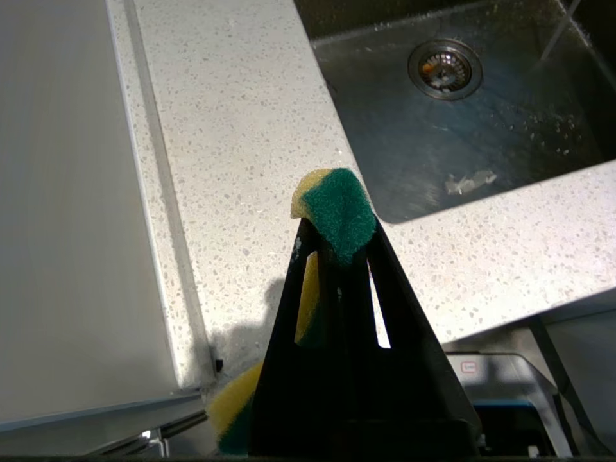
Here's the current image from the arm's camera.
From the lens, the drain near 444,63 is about 68.0 cm away.
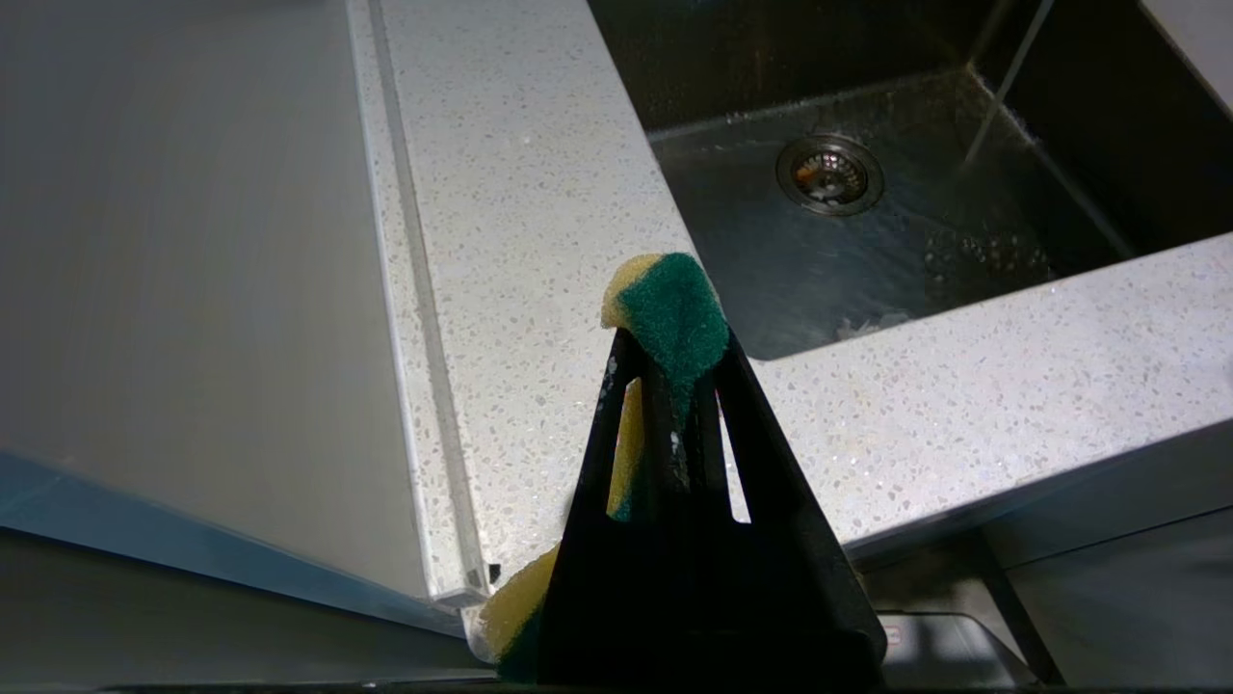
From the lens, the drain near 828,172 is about 71.1 cm away.
